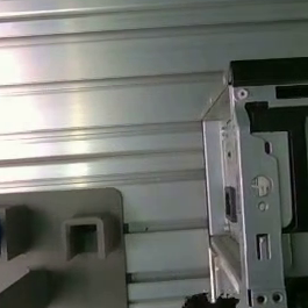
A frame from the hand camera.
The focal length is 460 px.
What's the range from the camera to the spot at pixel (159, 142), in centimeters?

About 37.6 cm from the camera.

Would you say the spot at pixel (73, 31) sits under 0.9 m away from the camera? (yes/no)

Yes.

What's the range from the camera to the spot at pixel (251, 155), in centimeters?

The depth is 20.1 cm.

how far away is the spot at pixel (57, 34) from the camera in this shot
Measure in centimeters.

About 38.2 cm.

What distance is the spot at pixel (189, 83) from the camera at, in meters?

I'd estimate 0.376 m.

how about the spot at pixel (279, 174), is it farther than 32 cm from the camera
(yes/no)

No.

